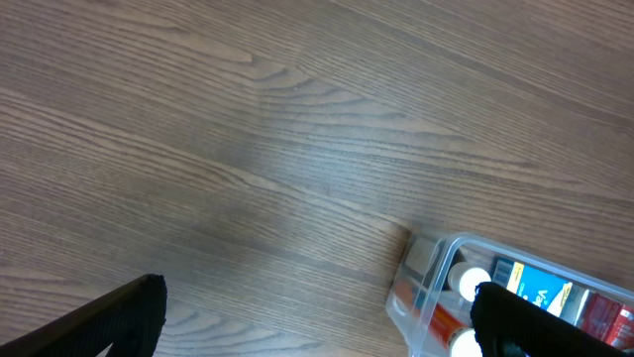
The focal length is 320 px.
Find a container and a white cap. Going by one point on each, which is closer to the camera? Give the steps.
Container: pixel (592, 303), depth ≈ 35.8 cm
White cap: pixel (466, 277), depth ≈ 26.8 cm
Compare the depths: 26.8 < 35.8
Closer to the camera: white cap
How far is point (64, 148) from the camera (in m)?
0.322
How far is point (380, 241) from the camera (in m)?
0.376
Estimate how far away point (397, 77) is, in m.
0.376
